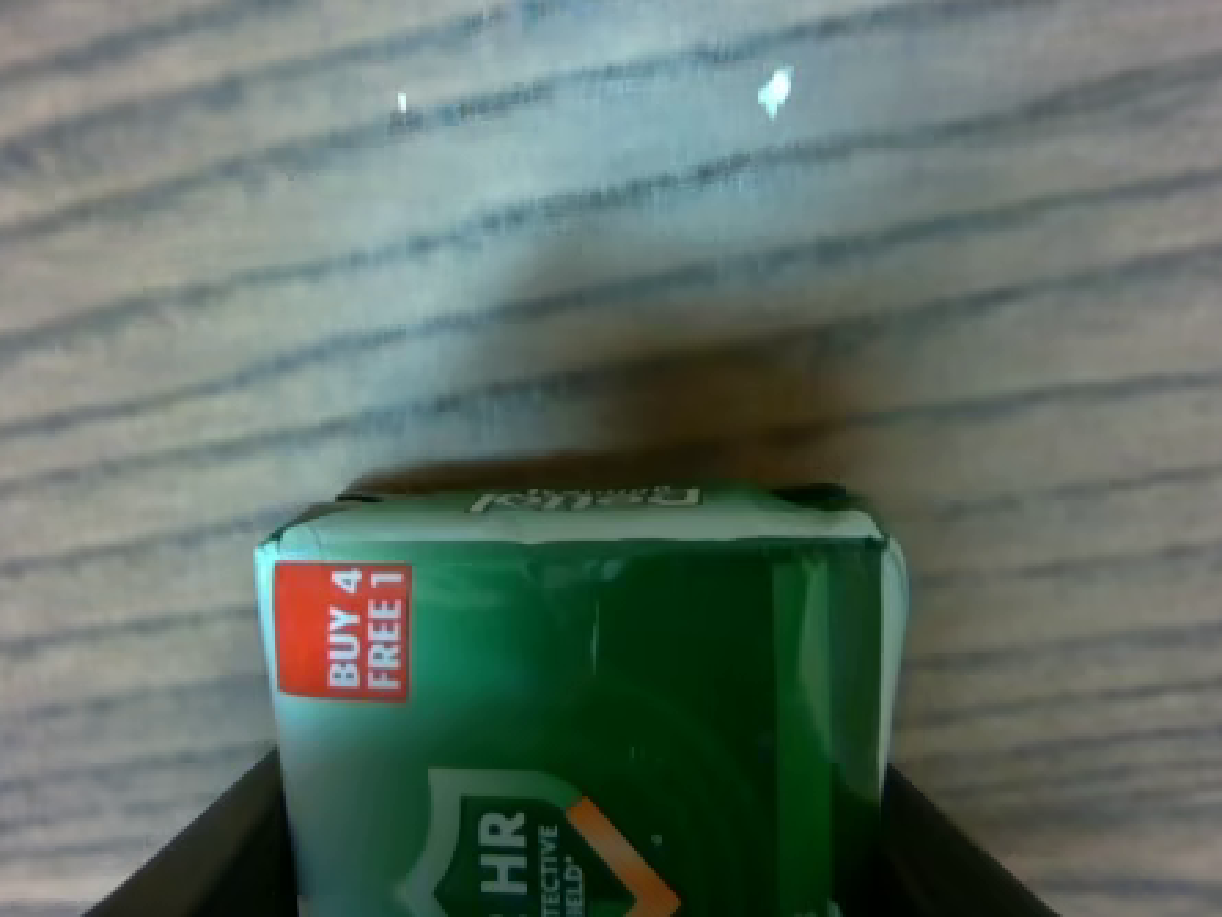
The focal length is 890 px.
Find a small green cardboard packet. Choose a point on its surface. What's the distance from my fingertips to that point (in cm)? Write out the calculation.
Where the fingertips would meet: pixel (572, 790), depth ≈ 9.5 cm
Small green cardboard packet: pixel (586, 668), depth ≈ 6.8 cm
Forward = object depth - fingertip depth = 6.8 - 9.5 = -2.7 cm
Right of the fingertips ≈ 0.1 cm
Down from the fingertips ≈ -1.9 cm
Total distance = √(forward² + right² + down²) = √((-2.7)² + 0.1² + (-1.9)²) = 3.3 cm
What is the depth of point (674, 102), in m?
0.091
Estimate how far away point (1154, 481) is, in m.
0.093
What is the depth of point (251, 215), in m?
0.096
